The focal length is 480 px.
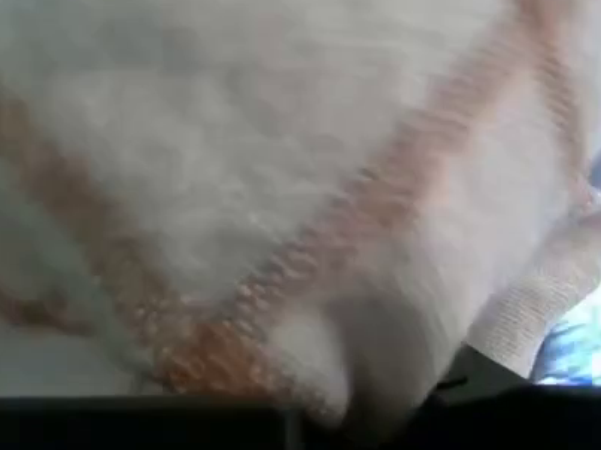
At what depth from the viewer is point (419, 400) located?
7.3cm

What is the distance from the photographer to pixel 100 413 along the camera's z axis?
3.5 cm

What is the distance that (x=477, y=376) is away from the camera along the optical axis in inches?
2.58

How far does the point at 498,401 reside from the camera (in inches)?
2.25

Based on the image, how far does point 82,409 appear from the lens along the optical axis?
0.035m

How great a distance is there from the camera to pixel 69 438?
0.116ft
